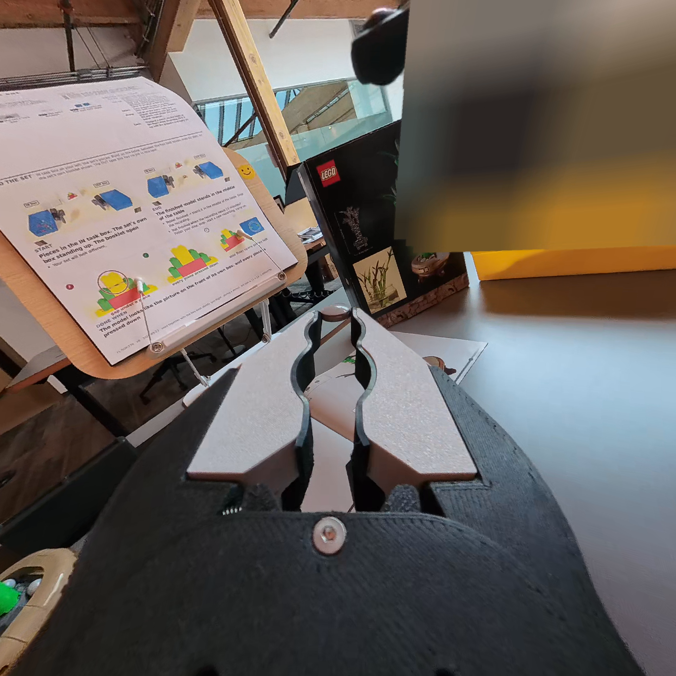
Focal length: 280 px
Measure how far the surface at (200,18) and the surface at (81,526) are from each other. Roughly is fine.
I'd say 5.3 meters.

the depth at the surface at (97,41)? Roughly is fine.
It's 3.2 meters away.

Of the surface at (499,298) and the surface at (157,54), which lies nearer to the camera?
The surface at (499,298), it seems.

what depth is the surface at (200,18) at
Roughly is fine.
Roughly 3.4 meters.

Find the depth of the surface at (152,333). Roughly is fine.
I'd estimate 0.3 meters.

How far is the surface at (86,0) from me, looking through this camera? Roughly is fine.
Roughly 2.7 meters.

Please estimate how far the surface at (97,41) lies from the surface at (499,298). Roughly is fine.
Roughly 5.3 meters in a straight line.

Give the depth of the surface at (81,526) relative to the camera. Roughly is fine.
0.3 meters or so.

